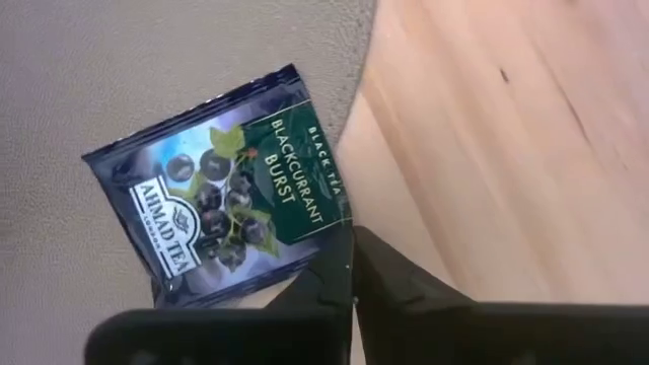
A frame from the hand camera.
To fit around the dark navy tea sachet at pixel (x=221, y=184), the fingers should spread 71 millimeters.
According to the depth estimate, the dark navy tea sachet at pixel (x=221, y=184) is 101 millimeters from the camera.
